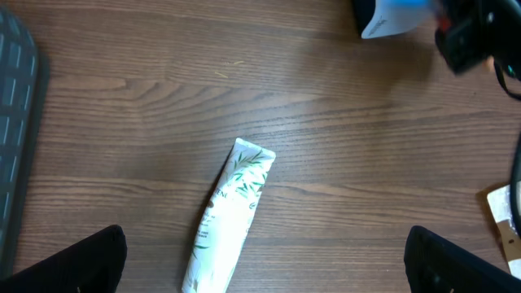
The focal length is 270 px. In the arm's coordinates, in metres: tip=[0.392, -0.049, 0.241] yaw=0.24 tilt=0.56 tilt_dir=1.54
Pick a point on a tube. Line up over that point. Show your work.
Tube: pixel (229, 215)
Where the gripper would land: (230, 191)
Offset right in the image ≈ -0.001 m
Offset up in the image ≈ -0.025 m
Image right, in the arm's axes = (cos(yaw), sin(yaw)) = (cos(0.24), sin(0.24)) = (0.971, 0.238)
Image up, in the arm's axes = (-sin(yaw), cos(yaw)) = (-0.238, 0.971)
Move = offset right × image right + offset up × image up = -0.001 × (0.971, 0.238) + (-0.025) × (-0.238, 0.971) = (0.005, -0.025) m
New position = tip + move = (0.392, -0.049) + (0.005, -0.025) = (0.397, -0.074) m
Length of the move = √(0.005² + (-0.025)²) = 0.025 m
Lined up to begin with (within 0.02 m)? 0.025 ≥ 0.02, so no
